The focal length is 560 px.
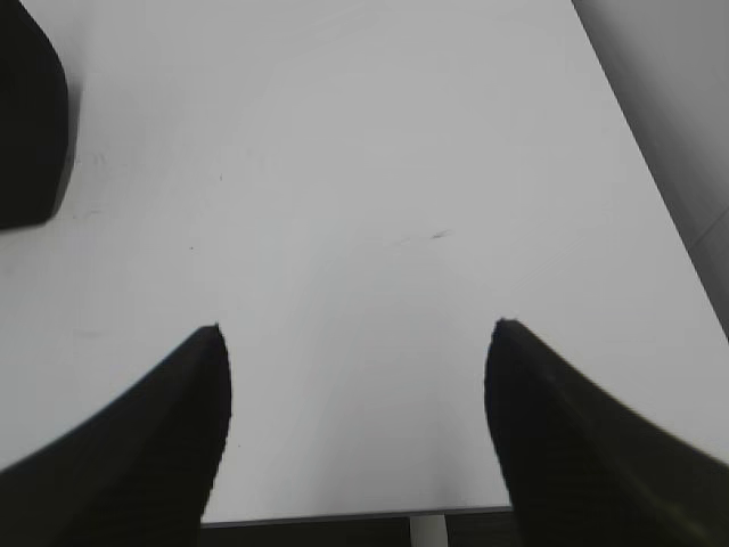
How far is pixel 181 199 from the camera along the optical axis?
408 millimetres

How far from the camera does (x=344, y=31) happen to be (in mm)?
519

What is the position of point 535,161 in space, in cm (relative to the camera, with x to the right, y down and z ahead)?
(13.0, -7.1, 43.2)

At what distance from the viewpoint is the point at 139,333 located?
35.0 cm

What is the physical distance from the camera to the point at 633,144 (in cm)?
44.5

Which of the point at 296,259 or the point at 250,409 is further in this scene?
the point at 296,259

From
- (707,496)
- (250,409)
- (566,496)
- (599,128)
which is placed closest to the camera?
(707,496)

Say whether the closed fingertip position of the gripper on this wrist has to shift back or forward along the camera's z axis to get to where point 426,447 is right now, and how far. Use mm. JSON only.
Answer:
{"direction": "forward", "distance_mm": 192}

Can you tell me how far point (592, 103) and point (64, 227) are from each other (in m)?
0.42

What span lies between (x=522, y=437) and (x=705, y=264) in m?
0.43

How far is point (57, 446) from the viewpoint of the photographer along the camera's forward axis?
0.08 metres

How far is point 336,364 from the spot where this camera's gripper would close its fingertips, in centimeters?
22.3

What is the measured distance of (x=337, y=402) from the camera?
1.070 feet

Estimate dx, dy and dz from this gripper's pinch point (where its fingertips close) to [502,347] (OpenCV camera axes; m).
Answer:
(0.028, -0.007, -0.012)

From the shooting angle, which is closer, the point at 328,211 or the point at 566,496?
the point at 566,496

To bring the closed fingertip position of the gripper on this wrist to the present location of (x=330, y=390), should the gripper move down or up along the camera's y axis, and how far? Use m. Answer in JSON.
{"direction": "down", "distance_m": 0.056}

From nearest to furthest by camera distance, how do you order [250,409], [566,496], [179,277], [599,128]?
[566,496]
[250,409]
[179,277]
[599,128]

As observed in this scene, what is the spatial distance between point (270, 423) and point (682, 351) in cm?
25.4

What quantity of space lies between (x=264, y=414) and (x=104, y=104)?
0.992ft

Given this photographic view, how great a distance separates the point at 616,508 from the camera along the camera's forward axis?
68 mm

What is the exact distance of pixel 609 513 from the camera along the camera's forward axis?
69mm

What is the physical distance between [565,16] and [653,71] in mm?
96

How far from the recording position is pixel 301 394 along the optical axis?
1.077 feet

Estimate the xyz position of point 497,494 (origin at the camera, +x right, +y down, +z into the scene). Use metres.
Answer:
(0.069, 0.129, 0.301)

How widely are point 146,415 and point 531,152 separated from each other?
0.40m

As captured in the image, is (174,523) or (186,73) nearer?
(174,523)

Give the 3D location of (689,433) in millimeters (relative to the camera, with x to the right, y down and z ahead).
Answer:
(182, 102, 318)
